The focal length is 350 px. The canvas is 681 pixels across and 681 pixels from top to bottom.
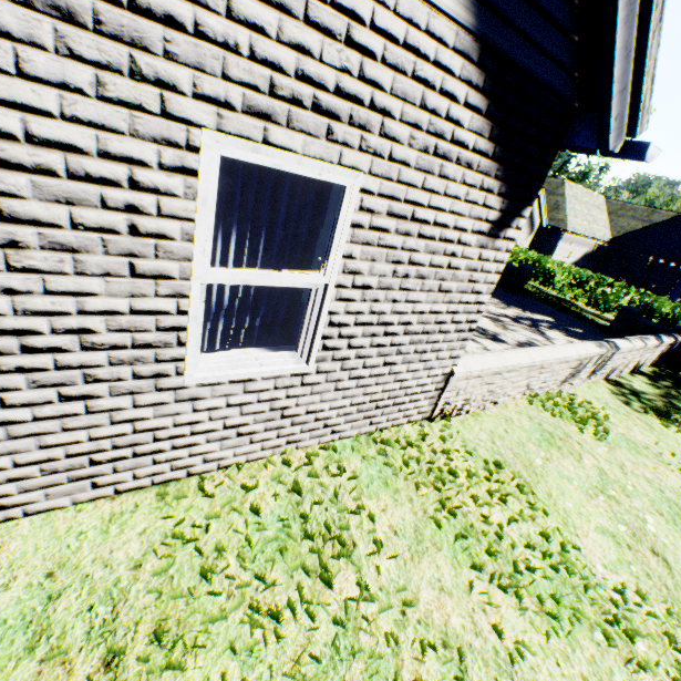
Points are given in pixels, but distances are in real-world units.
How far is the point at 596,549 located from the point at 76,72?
522 centimetres

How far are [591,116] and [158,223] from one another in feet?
11.8

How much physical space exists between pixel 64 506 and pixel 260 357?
5.64 ft

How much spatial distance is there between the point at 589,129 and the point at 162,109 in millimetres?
3407

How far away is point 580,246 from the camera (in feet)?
115

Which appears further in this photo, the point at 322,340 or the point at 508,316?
the point at 508,316

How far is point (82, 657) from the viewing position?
1.82m

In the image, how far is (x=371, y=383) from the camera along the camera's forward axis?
361 cm

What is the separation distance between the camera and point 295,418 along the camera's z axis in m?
3.27

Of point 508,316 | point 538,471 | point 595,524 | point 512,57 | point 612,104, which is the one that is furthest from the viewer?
point 508,316

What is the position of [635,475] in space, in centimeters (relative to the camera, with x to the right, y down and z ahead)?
(388, 178, 468)

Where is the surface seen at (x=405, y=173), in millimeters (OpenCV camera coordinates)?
(470, -1206, 2568)

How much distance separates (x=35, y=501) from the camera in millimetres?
2346

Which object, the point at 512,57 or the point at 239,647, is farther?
the point at 512,57

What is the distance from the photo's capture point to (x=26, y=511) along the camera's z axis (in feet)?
7.70

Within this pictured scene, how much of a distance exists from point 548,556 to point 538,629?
32.7 inches

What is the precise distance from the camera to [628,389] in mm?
7628

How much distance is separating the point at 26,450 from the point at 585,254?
44509 millimetres

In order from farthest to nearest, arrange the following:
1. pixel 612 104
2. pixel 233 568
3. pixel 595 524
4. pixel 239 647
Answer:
pixel 595 524 → pixel 612 104 → pixel 233 568 → pixel 239 647

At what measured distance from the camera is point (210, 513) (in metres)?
2.66

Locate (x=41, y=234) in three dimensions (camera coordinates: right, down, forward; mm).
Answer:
(-1425, -507, 1681)

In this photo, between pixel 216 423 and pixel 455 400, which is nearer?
pixel 216 423

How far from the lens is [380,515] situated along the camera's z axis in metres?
3.05
